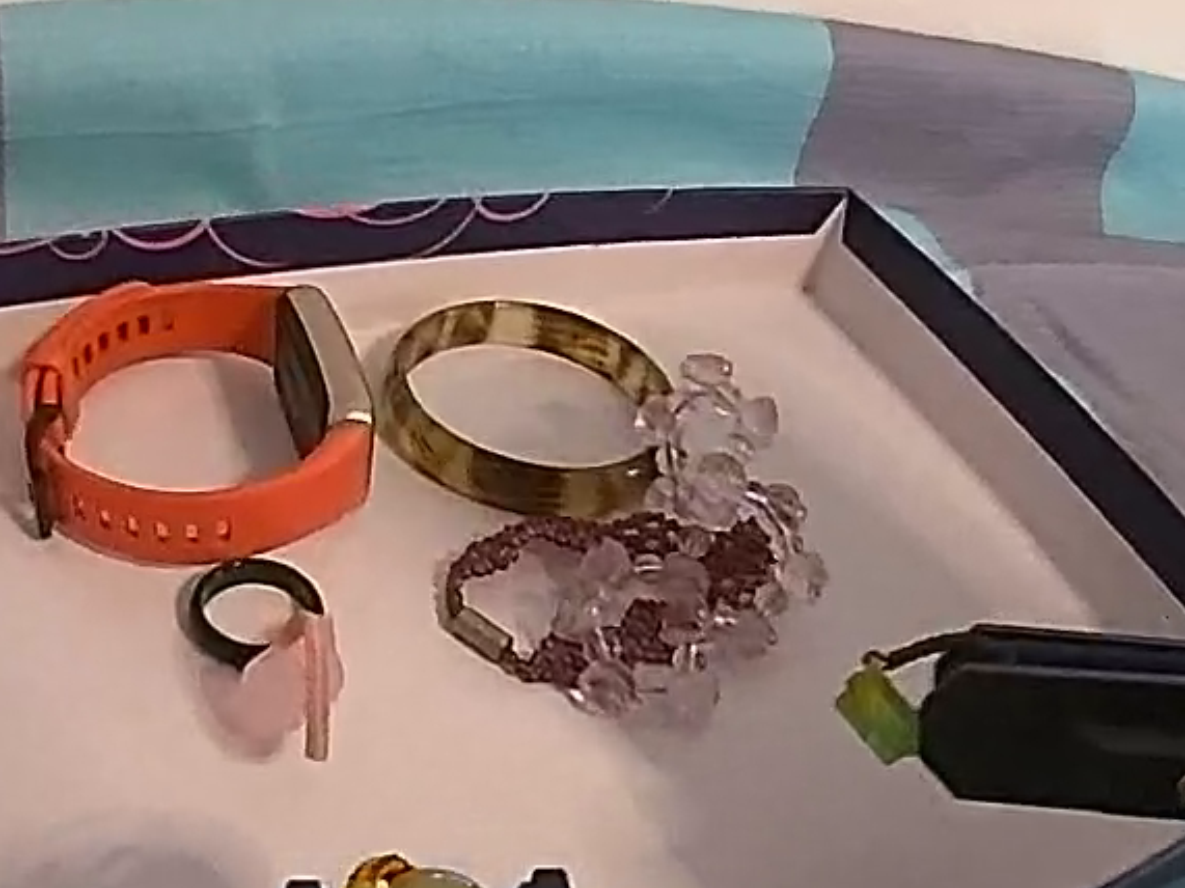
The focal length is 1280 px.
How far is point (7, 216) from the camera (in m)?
0.30
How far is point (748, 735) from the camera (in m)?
0.21
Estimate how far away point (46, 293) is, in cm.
23.8
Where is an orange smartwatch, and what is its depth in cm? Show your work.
Location: (283, 326)
Edge pixels: (24, 429), (373, 419)
Apparent size = sqrt((373 - 24)^2 + (429 - 419)^2) = 349 px
True size ≈ 6.0 cm
Distance = focal length * true size / apparent size = 1280 * 6.0 / 349 = 22.0 cm
